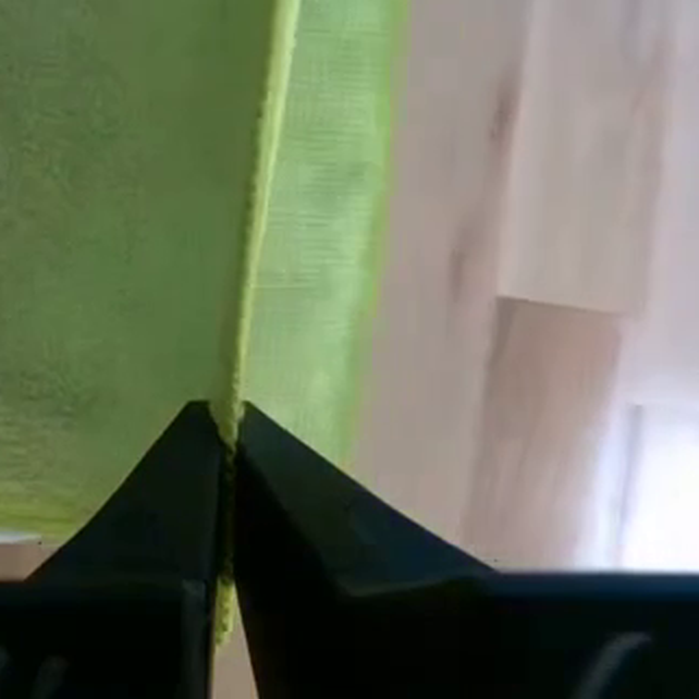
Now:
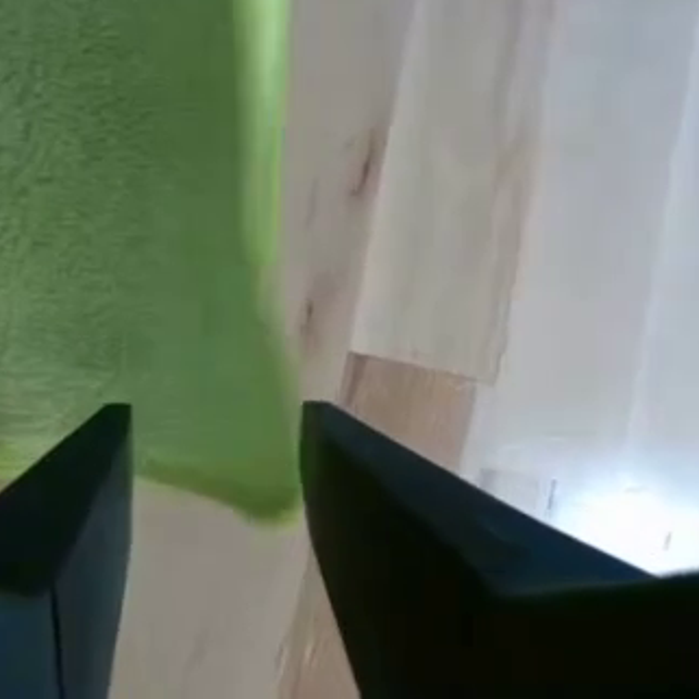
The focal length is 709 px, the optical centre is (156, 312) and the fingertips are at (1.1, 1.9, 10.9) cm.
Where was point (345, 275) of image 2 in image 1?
[488, 220]
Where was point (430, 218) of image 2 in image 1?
[567, 156]
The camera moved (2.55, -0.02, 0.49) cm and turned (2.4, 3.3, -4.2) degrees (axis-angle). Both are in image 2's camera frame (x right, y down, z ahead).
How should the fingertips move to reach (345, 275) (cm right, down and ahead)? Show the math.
In image 1: (488, 220)
Lens distortion: small
Corrected for the turn = (488, 220) rotated by (-2.4, -3.3, 4.2) degrees = (443, 274)
Parallax in x = 443 - 345 = 98 px
Pixels from centre = 443 - 156 = 287 px
Depth = (focal length * move right - pixels from centre * move ahead) / parallax = (709 * 2.55 - 287 * 0.49) / 98 = (1807.95 - 140.63) / 98 = 1667.32 / 98 = 17.0 cm
Right of the camera = (x - centre x) * depth / focal length = (345 - 156) * 17.0 / 709 = 4.5 cm
Down from the camera = (y - centre y) * depth / focal length = (275 - 312) * 17.0 / 709 = -0.9 cm
From the fingertips = (right, down, depth) - fingertips = (4.5, -0.9, 17.0) - (1.1, 1.9, 10.9) = (3.4, -2.8, 6.1) cm
Between the fingers? no
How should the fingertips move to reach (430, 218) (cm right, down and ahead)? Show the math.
In image 1: (567, 156)
Lens distortion: small
Corrected for the turn = (567, 156) rotated by (-2.4, -3.3, 4.2) degrees = (520, 219)
Parallax in x = 520 - 430 = 90 px
Pixels from centre = 520 - 156 = 364 px
Depth = (focal length * move right - pixels from centre * move ahead) / parallax = (709 * 2.55 - 364 * 0.49) / 90 = (1807.95 - 178.36) / 90 = 1629.59 / 90 = 18.1 cm
Right of the camera = (x - centre x) * depth / focal length = (430 - 156) * 18.1 / 709 = 7.0 cm
Down from the camera = (y - centre y) * depth / focal length = (218 - 312) * 18.1 / 709 = -2.4 cm
From the fingertips = (right, down, depth) - fingertips = (7.0, -2.4, 18.1) - (1.1, 1.9, 10.9) = (5.9, -4.3, 7.2) cm
Between the fingers? no
